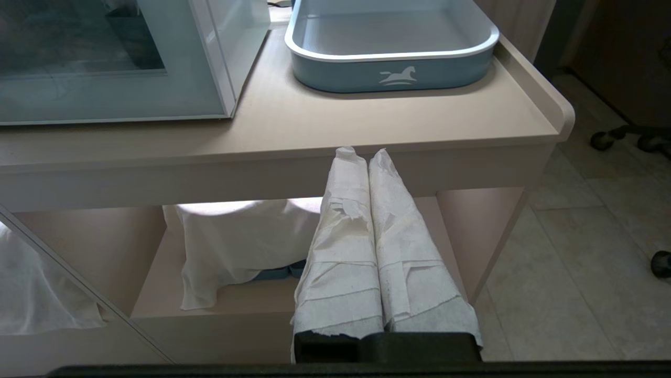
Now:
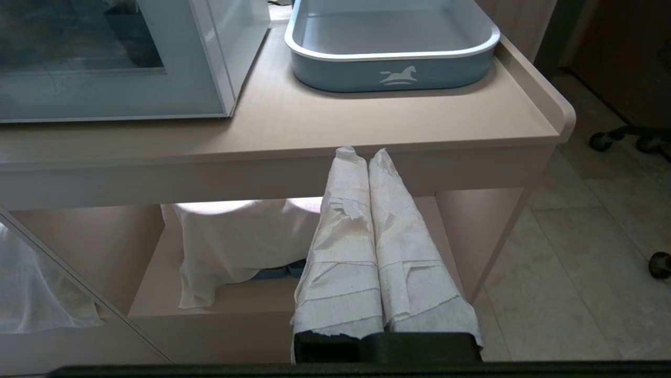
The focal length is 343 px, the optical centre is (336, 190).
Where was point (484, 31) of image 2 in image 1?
[483, 31]
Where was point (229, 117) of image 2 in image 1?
[230, 118]
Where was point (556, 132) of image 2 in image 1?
[556, 131]
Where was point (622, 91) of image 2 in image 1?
[623, 90]
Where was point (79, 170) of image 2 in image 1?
[81, 172]
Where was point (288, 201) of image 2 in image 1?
[289, 202]
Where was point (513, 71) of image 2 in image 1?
[513, 70]
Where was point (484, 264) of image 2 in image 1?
[485, 263]
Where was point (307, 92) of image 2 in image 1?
[308, 93]
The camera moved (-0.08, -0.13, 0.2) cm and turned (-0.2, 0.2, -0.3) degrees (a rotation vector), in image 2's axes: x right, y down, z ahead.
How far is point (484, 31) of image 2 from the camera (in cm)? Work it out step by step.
In image 1: (483, 31)
Lens distortion: small
Without the rotation = (483, 31) rotated by (0.2, -0.2, 0.3) degrees = (483, 31)
Shift in x = 483 − 484 = -1 px, too small to triangulate
Estimated depth ≈ 58.2 cm
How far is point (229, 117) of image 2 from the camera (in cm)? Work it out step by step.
In image 1: (230, 118)
Lens distortion: small
Without the rotation = (230, 118) rotated by (0.2, -0.2, 0.3) degrees = (229, 116)
Shift in y = 116 − 117 = -1 px, too small to triangulate
Estimated depth ≈ 50.2 cm
